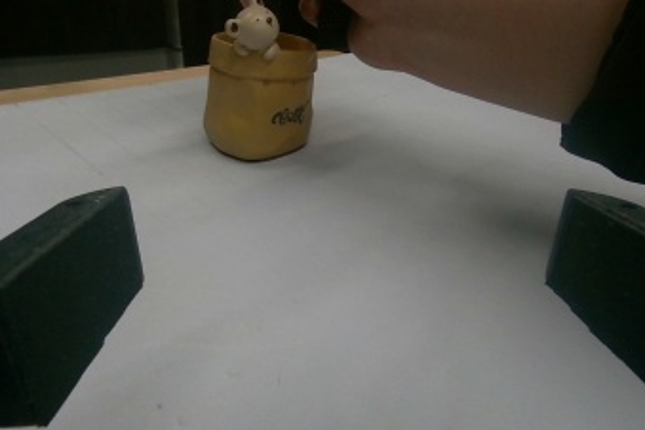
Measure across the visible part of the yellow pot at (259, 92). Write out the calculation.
Actual span ≈ 7.4 cm
Opposite edges: (209, 77), (313, 85)
Span in pixels = √((313 − 209)² + (85 − 77)²) = 104 px
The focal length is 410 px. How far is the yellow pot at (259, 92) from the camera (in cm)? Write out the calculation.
Distance from the camera = focal length × actual span ÷ span in pixels = 410 × 7.4 ÷ 104 = 29.2 cm
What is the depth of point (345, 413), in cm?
15.2
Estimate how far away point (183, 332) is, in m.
0.174
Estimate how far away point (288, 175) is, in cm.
29.7
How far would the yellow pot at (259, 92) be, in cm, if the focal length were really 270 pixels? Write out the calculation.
Distance from the camera = focal length × actual span ÷ span in pixels = 270 × 7.4 ÷ 104 = 19.2 cm
